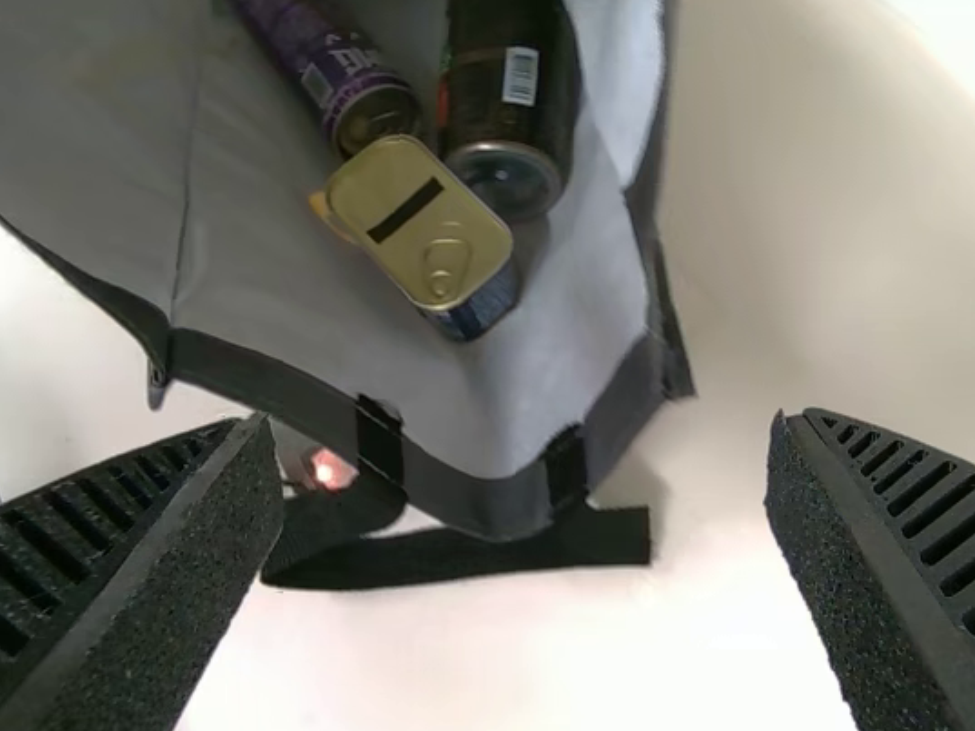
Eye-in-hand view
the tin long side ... 11 cm
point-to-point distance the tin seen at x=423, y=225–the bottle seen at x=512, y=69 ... 9 cm
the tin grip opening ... 6 cm
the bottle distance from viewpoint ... 35 cm
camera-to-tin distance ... 34 cm
